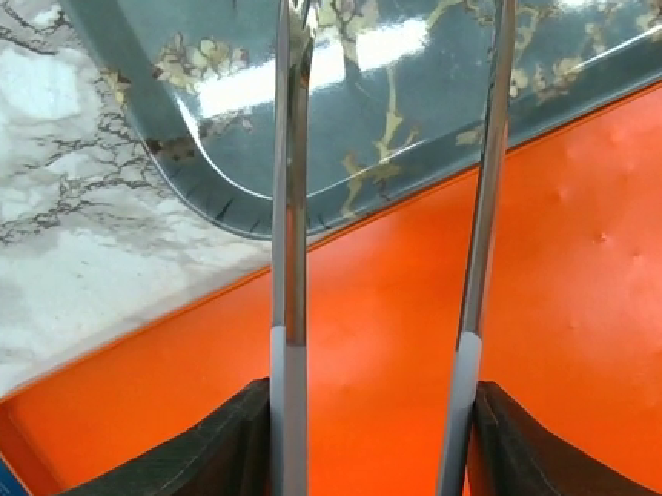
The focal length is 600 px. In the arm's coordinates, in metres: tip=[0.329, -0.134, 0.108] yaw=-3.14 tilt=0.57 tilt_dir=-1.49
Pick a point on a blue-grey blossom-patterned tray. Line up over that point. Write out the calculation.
Blue-grey blossom-patterned tray: pixel (174, 17)
Where the gripper would land: (397, 295)
Error right in the picture: about -0.076 m
Error up in the picture: about 0.099 m
Picture right, in the arm's axes = (cos(yaw), sin(yaw)) = (cos(-3.14), sin(-3.14)) = (-1.000, -0.002)
Picture up, in the arm's axes = (-sin(yaw), cos(yaw)) = (0.002, -1.000)
Move = error right * picture right + error up * picture up = -0.076 * (-1.000, -0.002) + 0.099 * (0.002, -1.000) = (0.076, -0.099) m
Goal = tip + move = (0.329, -0.134) + (0.076, -0.099) = (0.405, -0.233) m
Length of the move = sqrt(0.076^2 + (-0.099)^2) = 0.125 m
Lined up before the move (within 0.02 m)? 0.125 >= 0.02, so no
